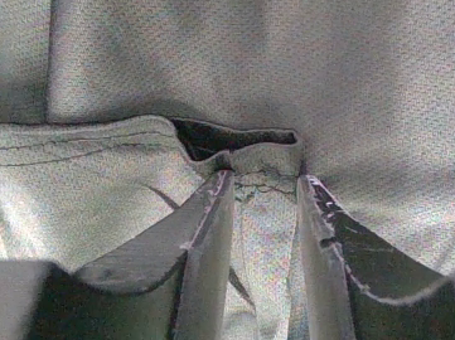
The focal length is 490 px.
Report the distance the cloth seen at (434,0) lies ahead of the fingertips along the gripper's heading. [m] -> 0.020
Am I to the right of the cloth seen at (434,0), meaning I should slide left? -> No.
